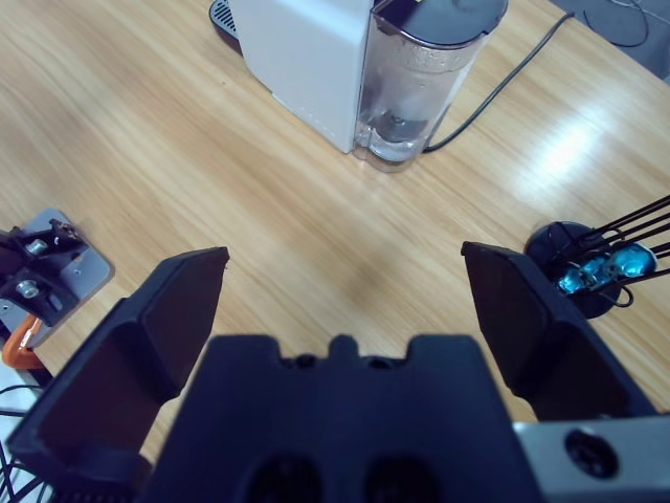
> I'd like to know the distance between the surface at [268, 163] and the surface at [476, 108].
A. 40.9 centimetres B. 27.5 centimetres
B.
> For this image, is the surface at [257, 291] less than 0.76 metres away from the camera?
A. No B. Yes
B.
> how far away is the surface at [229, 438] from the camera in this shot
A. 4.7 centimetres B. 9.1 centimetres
A.
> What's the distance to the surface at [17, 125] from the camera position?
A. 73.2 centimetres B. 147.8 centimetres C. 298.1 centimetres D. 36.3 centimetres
D.
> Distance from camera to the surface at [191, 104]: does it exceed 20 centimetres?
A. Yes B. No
A.
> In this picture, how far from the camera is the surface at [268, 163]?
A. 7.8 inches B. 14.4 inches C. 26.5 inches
B.
